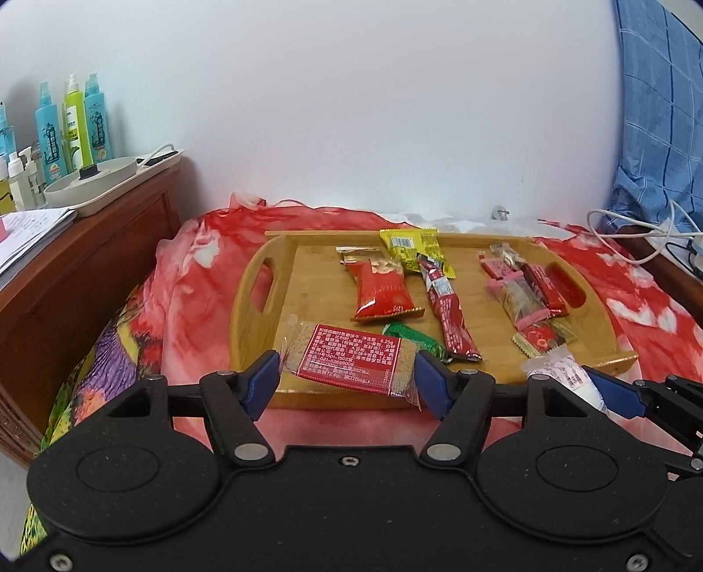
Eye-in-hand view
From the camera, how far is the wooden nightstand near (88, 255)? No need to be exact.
0.30 m
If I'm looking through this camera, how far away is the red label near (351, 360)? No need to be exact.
0.16 m
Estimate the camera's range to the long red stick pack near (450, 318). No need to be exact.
0.28 m
